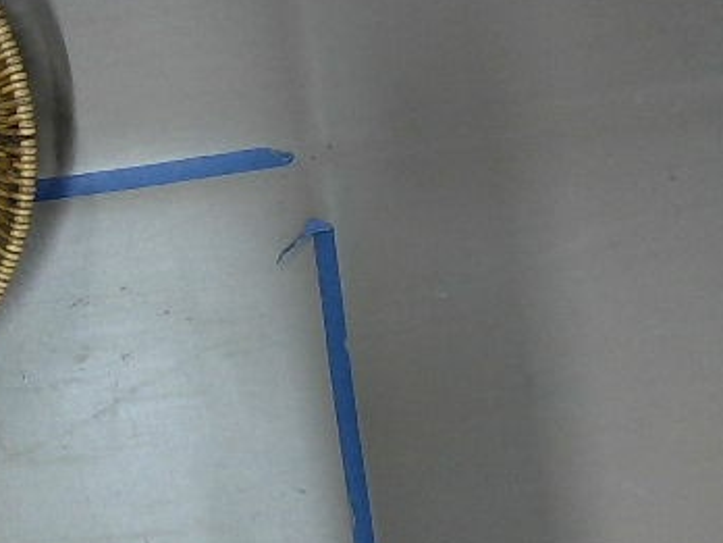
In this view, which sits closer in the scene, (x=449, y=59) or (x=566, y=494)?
(x=449, y=59)

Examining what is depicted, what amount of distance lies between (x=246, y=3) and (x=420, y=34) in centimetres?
7.8

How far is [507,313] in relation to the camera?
448mm

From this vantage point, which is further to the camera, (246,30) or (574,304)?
(574,304)

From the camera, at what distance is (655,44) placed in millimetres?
436

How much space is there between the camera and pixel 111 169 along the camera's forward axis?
42.5 cm

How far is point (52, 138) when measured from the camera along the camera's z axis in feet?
1.381

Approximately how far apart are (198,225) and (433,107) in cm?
11.8

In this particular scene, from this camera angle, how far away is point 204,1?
0.417 meters

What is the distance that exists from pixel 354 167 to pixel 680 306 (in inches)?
6.41

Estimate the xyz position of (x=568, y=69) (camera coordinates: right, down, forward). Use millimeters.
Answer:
(91, -89, 434)

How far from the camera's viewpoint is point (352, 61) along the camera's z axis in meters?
0.426

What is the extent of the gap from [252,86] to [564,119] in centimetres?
14.0

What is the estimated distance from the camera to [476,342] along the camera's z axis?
0.449 m

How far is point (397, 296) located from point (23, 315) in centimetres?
17.2

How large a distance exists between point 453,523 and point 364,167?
0.173 meters

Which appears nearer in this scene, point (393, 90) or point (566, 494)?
point (393, 90)

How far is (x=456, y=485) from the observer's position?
45.8cm

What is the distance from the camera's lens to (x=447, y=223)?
0.440m

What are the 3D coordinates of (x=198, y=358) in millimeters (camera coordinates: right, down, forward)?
(-75, 40, 440)

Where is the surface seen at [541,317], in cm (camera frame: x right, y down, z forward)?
(8.2, 2.1, 44.9)
